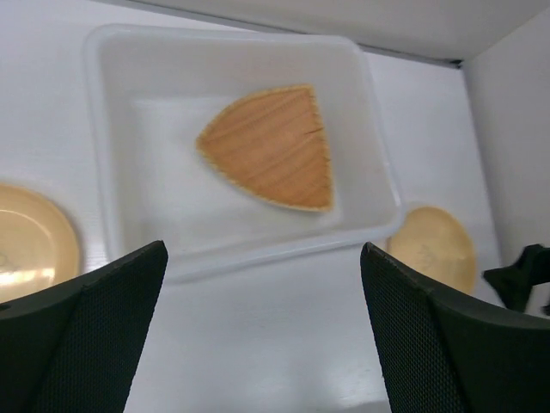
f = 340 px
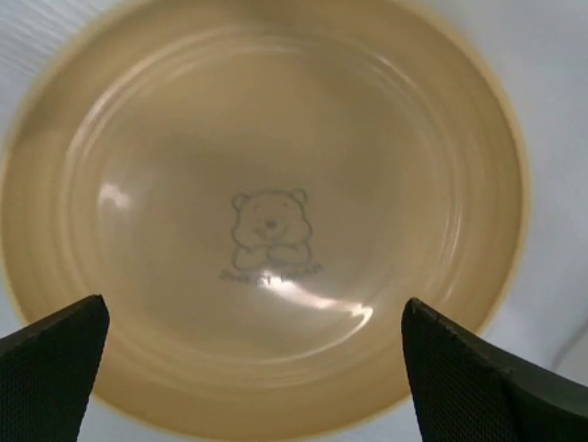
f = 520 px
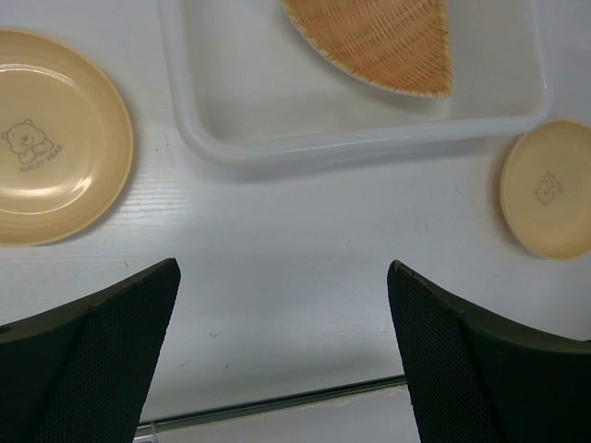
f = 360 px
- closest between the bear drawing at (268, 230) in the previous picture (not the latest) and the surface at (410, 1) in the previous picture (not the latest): the surface at (410, 1) in the previous picture (not the latest)
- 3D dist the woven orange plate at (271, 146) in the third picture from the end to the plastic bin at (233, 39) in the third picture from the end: 163 millimeters
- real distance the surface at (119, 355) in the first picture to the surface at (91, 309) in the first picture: 25 millimeters
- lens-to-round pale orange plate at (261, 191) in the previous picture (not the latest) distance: 207 millimeters
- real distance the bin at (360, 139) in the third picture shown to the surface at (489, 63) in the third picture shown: 234 millimeters
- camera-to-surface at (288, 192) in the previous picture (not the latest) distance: 208 millimeters
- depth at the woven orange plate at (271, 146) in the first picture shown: 536 millimeters
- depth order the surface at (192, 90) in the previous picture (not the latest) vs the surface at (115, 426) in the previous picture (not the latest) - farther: the surface at (115, 426) in the previous picture (not the latest)
